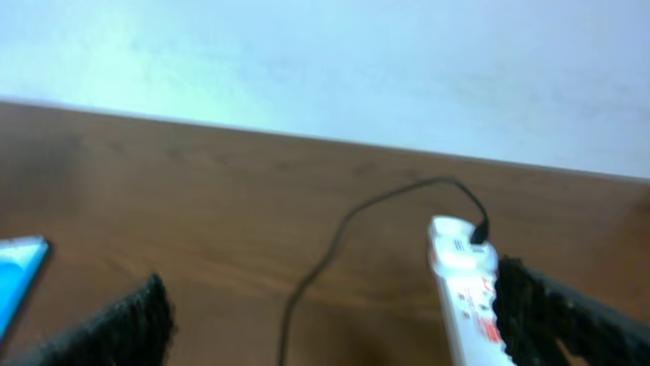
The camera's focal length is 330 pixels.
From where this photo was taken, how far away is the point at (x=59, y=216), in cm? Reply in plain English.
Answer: Relative to the camera, the point at (x=59, y=216) sits at a depth of 45.0 cm.
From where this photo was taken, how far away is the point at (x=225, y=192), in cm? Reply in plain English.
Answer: Relative to the camera, the point at (x=225, y=192) sits at a depth of 51.1 cm.
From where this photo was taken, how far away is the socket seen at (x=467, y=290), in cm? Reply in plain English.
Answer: Relative to the camera, the socket seen at (x=467, y=290) sits at a depth of 37.1 cm.
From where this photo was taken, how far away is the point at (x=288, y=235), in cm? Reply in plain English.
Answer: Relative to the camera, the point at (x=288, y=235) sits at a depth of 45.2 cm.
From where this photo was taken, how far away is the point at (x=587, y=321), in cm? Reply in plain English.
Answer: Relative to the camera, the point at (x=587, y=321) sits at a depth of 6.3 cm.
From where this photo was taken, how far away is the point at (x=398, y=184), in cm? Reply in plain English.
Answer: Relative to the camera, the point at (x=398, y=184) sits at a depth of 55.6 cm.
